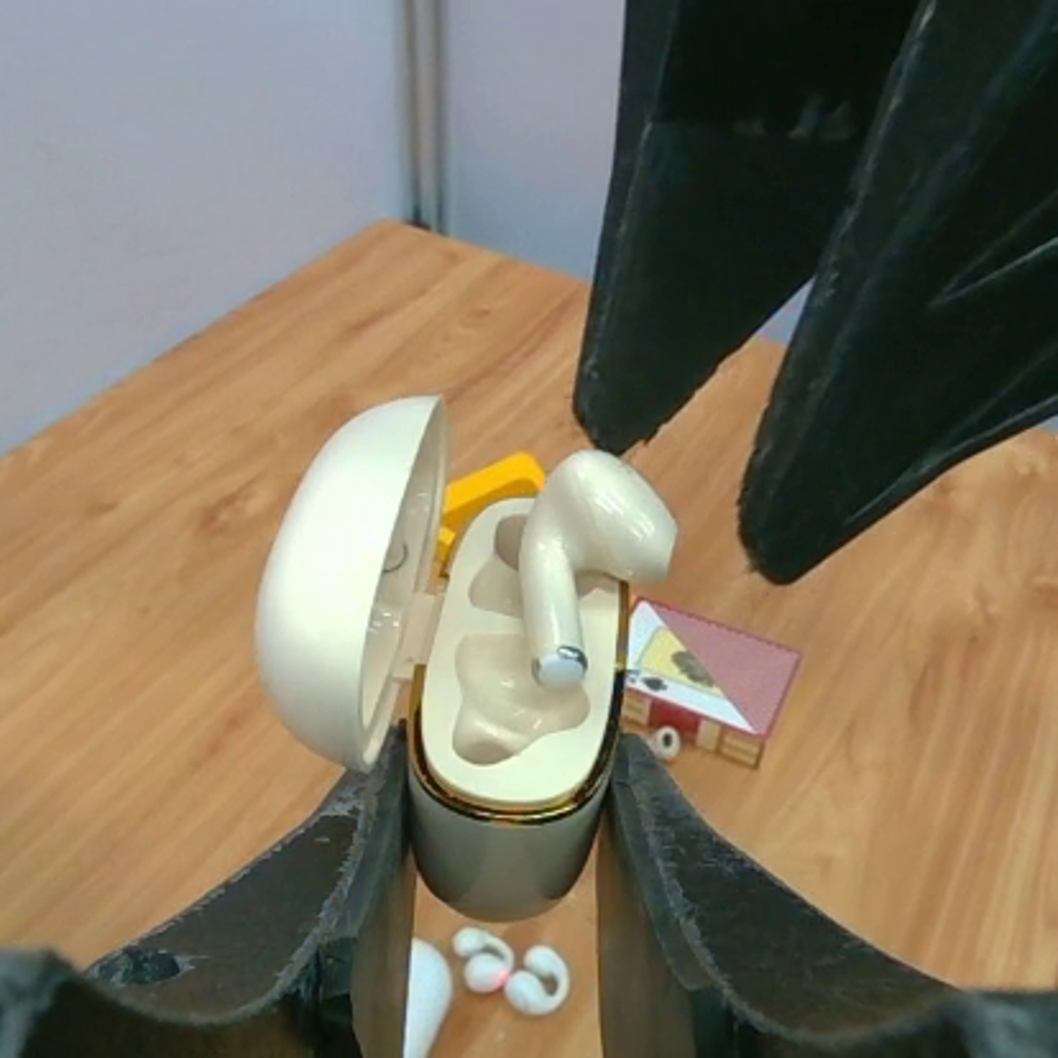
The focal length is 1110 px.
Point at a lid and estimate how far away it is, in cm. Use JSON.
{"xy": [348, 563], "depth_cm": 10.9}
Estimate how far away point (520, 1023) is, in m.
0.432
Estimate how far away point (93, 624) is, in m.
0.576
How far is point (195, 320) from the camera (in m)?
0.778
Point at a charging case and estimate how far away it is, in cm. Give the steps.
Position in the image: (371, 640)
Edges: (292, 502), (599, 809)
Apparent size = √((599 − 292)² + (809 − 502)²) = 434 px
True size ≈ 4.5 cm
Depth = focal length × true size / apparent size = 1110 × 4.5 / 434 = 11.5 cm
